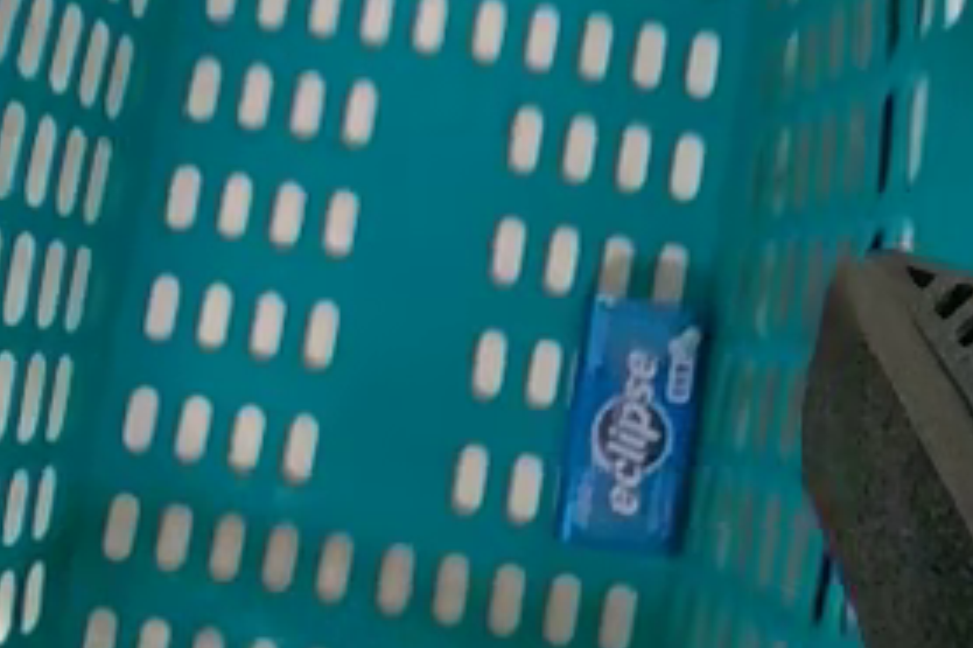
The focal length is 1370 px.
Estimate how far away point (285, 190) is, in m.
0.45
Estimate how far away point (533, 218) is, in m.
0.45
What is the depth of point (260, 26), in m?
0.46
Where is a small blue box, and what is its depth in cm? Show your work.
Location: (631, 422)
Edges: (615, 549), (648, 302)
Apparent size = sqrt((648 - 615)^2 + (549 - 302)^2) = 249 px
Physical size: about 7.5 cm
Distance from the camera = focal length * physical size / apparent size = 1370 * 7.5 / 249 = 41.3 cm
